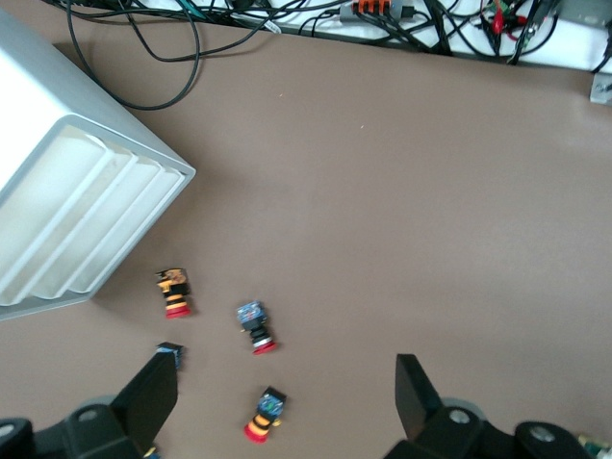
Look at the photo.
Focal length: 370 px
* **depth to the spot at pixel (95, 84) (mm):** 598
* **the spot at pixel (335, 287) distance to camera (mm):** 579
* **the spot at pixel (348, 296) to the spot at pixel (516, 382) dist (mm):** 280
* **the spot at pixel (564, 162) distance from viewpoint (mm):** 550
